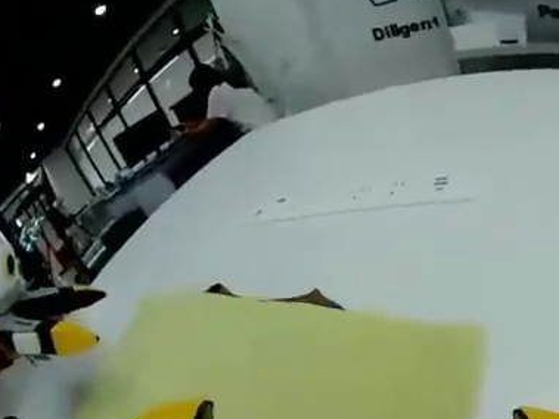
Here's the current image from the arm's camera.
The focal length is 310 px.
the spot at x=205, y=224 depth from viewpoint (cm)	49
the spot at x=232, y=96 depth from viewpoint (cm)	198
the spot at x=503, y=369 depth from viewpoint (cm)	11
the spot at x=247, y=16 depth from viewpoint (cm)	215
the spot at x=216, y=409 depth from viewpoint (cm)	18
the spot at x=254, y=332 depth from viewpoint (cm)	22
